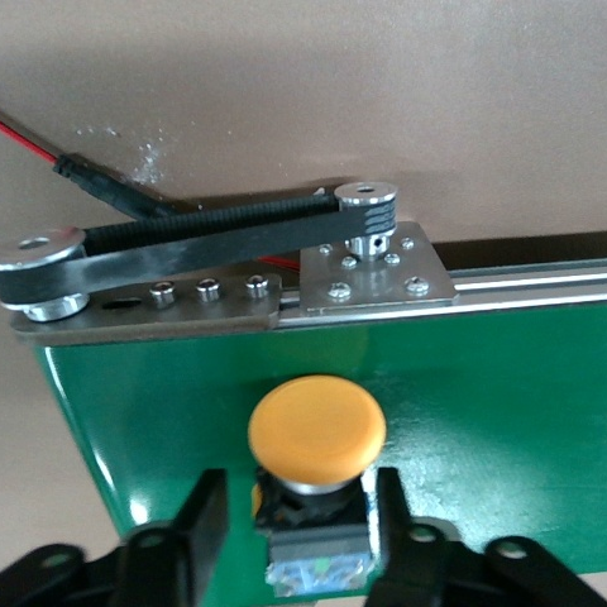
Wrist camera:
If the image were wrongly displayed as its mirror image, which way would one look from the dark-green belt at (531, 378) to find the yellow-orange button at (318, 436), left or right? Answer: Right.
If a robot misplaced the yellow-orange button at (318, 436) onto the dark-green belt at (531, 378)'s location, which direction in the image fixes it, left or right? Answer: Left.
